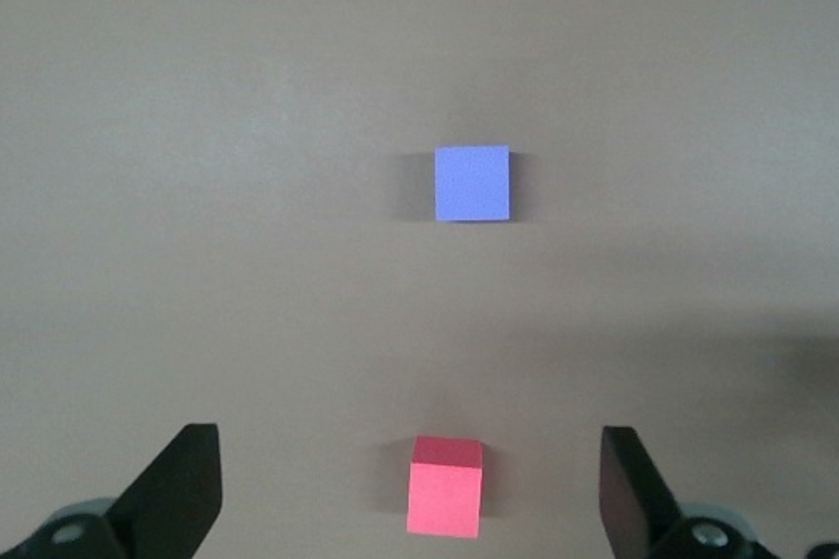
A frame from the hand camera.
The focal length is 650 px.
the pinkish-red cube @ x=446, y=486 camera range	54.4 cm.
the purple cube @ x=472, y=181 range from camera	53.3 cm.
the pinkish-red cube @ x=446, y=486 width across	6.2 cm.
